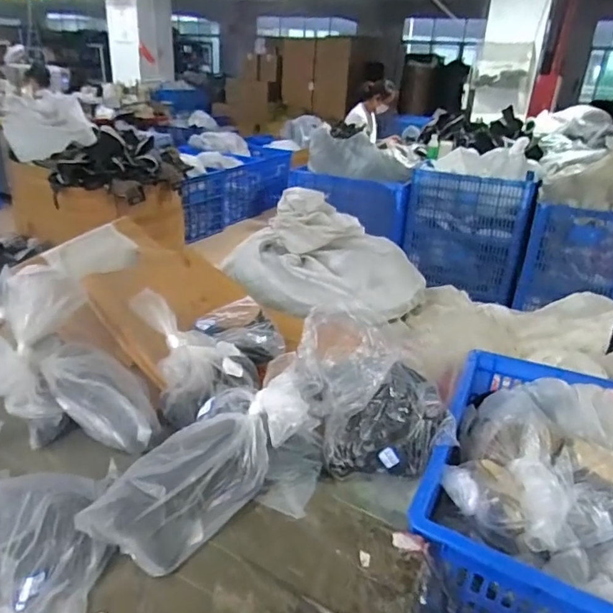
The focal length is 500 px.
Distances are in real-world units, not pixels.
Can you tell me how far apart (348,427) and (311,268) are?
60.5cm

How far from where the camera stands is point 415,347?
100.4 cm

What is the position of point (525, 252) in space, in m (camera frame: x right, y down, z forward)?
(1.024, -0.255, 2.343)

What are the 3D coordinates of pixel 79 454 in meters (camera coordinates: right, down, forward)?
(-0.323, 0.211, 0.710)

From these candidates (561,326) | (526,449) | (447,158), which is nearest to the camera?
(526,449)

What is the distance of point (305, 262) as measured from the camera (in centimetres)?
130.4

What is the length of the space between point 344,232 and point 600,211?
1.387 metres

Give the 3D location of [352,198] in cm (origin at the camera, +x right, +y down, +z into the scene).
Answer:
(24.2, -57.3, 264.9)

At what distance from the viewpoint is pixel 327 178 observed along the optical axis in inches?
105.11

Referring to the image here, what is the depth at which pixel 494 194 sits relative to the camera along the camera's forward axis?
232.8cm

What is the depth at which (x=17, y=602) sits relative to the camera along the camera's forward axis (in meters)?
0.490

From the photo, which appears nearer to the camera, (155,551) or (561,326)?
(155,551)

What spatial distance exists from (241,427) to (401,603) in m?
0.262

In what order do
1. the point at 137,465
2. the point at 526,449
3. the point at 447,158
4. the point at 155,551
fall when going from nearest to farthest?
the point at 155,551, the point at 137,465, the point at 526,449, the point at 447,158

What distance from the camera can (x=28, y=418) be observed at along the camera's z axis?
2.331 feet

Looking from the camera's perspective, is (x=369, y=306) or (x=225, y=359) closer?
(x=225, y=359)

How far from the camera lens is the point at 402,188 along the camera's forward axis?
240.5 centimetres

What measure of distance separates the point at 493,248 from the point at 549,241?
25.3 cm

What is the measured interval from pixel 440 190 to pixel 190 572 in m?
2.199

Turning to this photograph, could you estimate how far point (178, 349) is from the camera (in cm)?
79.7

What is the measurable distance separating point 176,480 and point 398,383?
0.359 m

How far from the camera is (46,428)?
708 millimetres

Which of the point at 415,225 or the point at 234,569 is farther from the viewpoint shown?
the point at 415,225
